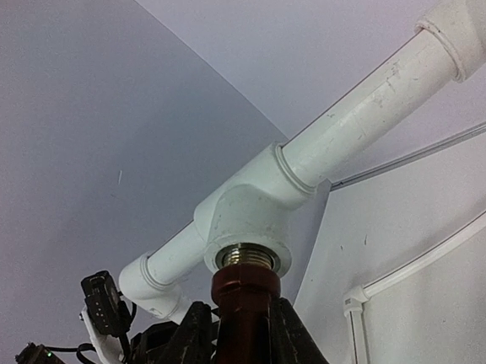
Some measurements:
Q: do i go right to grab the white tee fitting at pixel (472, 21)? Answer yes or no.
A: yes
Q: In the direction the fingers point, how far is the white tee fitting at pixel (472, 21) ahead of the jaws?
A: approximately 3.5 centimetres
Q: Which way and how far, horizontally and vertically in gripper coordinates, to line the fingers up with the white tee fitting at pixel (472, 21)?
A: right: 9.1 centimetres, up: 10.4 centimetres
